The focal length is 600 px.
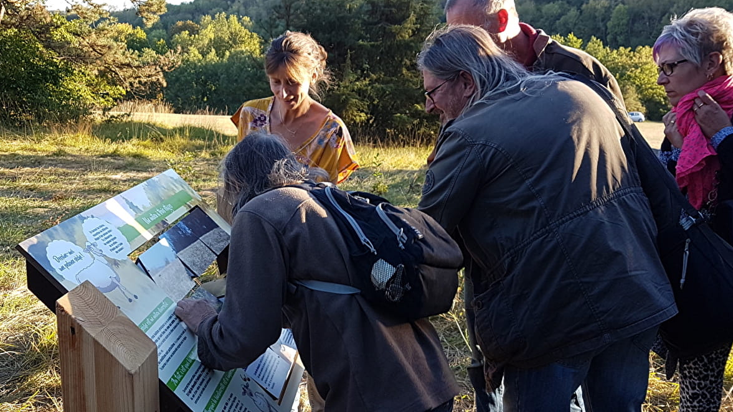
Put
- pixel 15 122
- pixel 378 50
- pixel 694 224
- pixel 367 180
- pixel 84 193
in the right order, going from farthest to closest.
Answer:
pixel 378 50
pixel 15 122
pixel 367 180
pixel 84 193
pixel 694 224

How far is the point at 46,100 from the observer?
1429 cm

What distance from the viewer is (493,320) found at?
1688 mm

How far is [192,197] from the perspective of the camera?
2.57 m

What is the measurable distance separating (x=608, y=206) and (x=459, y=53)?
1.91ft

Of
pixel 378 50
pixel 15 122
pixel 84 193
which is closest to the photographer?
pixel 84 193

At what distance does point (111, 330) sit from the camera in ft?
4.23

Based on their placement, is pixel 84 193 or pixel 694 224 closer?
pixel 694 224

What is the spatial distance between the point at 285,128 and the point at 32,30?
1552 cm

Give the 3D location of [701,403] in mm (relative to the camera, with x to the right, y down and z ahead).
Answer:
(1212, 718, 2283)

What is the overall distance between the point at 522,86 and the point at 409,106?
16.0m

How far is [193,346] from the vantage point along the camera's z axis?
1.75 meters

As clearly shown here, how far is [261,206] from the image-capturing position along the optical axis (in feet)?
5.02

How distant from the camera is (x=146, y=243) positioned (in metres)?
2.07

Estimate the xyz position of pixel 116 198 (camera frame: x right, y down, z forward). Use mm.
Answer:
(-887, -25, 2085)

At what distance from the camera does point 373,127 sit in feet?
57.6

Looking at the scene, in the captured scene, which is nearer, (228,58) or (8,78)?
(8,78)

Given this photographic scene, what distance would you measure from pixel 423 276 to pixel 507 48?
1.40 meters

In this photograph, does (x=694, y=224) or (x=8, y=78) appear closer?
(x=694, y=224)

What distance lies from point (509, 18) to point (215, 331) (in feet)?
5.68

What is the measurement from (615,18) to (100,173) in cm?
7152

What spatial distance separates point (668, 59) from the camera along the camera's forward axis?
2.18m

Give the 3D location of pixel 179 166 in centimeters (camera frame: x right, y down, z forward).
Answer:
(-280, -59, 884)
